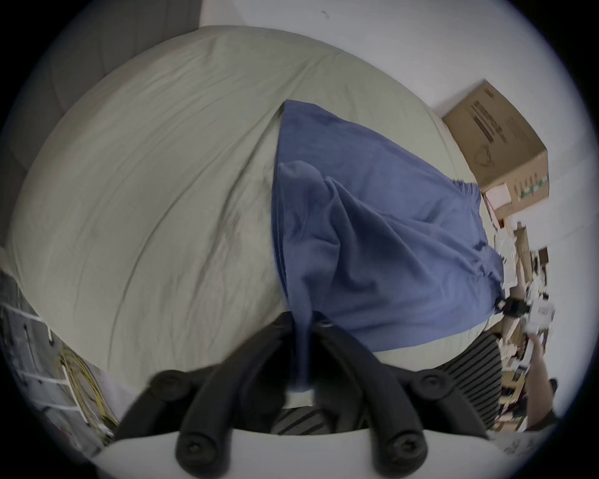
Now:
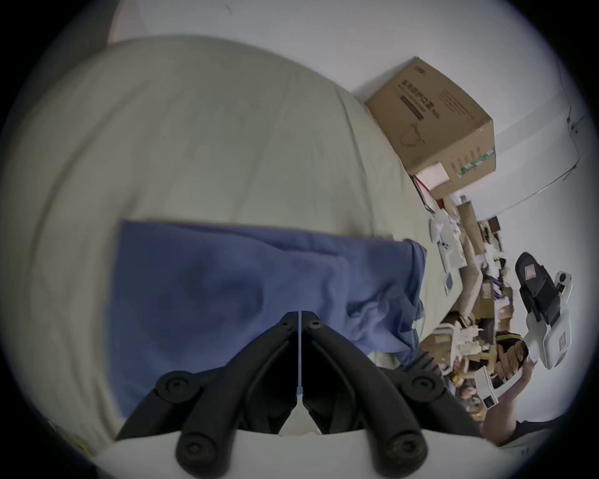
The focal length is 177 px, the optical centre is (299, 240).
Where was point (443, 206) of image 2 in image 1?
[503, 226]
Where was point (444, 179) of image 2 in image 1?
[507, 200]
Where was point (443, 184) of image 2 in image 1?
[505, 205]
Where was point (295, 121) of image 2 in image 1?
[419, 136]
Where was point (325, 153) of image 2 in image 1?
[440, 165]
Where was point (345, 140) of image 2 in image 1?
[445, 156]
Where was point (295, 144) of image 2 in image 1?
[426, 155]
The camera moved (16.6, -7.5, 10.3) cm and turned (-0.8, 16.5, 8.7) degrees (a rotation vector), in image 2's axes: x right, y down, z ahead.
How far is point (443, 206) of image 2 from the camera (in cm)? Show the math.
Same point in image 1: (503, 226)
Lens distortion: too large to triangulate
Depth by eye ≈ 91.4 cm
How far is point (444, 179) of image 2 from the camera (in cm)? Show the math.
Same point in image 1: (507, 200)
Lens distortion: too large to triangulate
Depth by eye ≈ 68.4 cm
